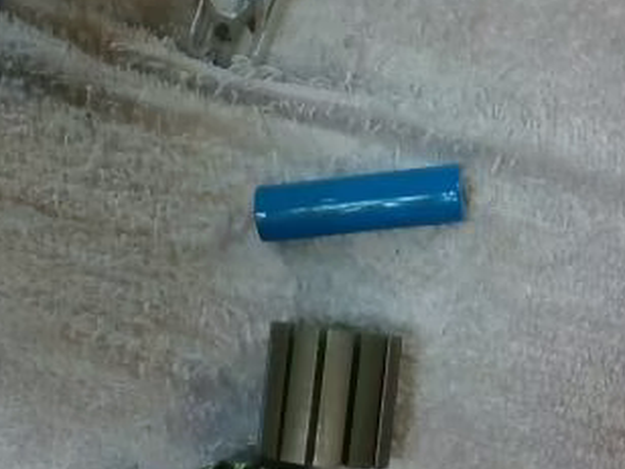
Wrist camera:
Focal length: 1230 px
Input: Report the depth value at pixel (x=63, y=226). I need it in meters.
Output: 0.409
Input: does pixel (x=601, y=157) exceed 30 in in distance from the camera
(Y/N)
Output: N.
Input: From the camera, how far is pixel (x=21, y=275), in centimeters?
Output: 41.1
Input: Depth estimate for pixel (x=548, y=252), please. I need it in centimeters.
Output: 38.2
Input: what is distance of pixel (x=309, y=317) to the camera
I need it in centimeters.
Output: 39.3
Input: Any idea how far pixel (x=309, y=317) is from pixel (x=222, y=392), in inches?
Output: 1.5
